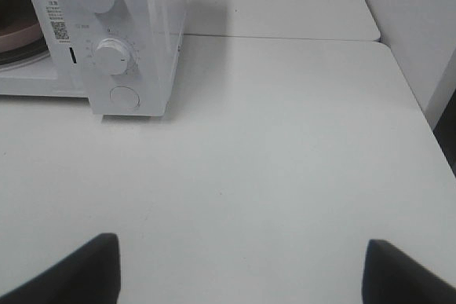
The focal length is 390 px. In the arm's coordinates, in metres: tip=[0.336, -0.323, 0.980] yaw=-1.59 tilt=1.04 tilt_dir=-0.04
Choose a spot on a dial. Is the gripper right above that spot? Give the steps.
Dial: pixel (113, 58)
Where the gripper would land: below the image
Error right in the image ≈ -0.134 m
Error up in the image ≈ 0.312 m
Image right, in the arm's axes = (cos(yaw), sin(yaw)) = (cos(-1.59), sin(-1.59)) = (-0.019, -1.000)
Image up, in the arm's axes = (-sin(yaw), cos(yaw)) = (1.000, -0.019)
Move = error right × image right + error up × image up = -0.134 × (-0.019, -1.000) + 0.312 × (1.000, -0.019) = (0.315, 0.128) m
Target = tip + move = (0.336, -0.323) + (0.315, 0.128) = (0.651, -0.195) m
Length of the move = √(0.315² + 0.128²) = 0.340 m
Lined up (within 0.02 m)? 0.340 ≥ 0.02, so no
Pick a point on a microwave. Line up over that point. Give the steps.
Microwave: pixel (99, 44)
Where the gripper would land: below the image
Error right in the image ≈ -0.151 m
Error up in the image ≈ 0.326 m
Image right, in the arm's axes = (cos(yaw), sin(yaw)) = (cos(-1.59), sin(-1.59)) = (-0.019, -1.000)
Image up, in the arm's axes = (-sin(yaw), cos(yaw)) = (1.000, -0.019)
Move = error right × image right + error up × image up = -0.151 × (-0.019, -1.000) + 0.326 × (1.000, -0.019) = (0.329, 0.145) m
Target = tip + move = (0.336, -0.323) + (0.329, 0.145) = (0.665, -0.178) m
Length of the move = √(0.329² + 0.145²) = 0.360 m
Lined up already (within 0.02 m)? 0.360 ≥ 0.02, so no
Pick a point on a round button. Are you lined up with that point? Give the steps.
Round button: pixel (125, 97)
Where the gripper would land: below the image
Error right in the image ≈ -0.134 m
Error up in the image ≈ 0.321 m
Image right, in the arm's axes = (cos(yaw), sin(yaw)) = (cos(-1.59), sin(-1.59)) = (-0.019, -1.000)
Image up, in the arm's axes = (-sin(yaw), cos(yaw)) = (1.000, -0.019)
Move = error right × image right + error up × image up = -0.134 × (-0.019, -1.000) + 0.321 × (1.000, -0.019) = (0.324, 0.128) m
Target = tip + move = (0.336, -0.323) + (0.324, 0.128) = (0.660, -0.195) m
Length of the move = √(0.324² + 0.128²) = 0.348 m
Lined up (within 0.02 m)? 0.348 ≥ 0.02, so no
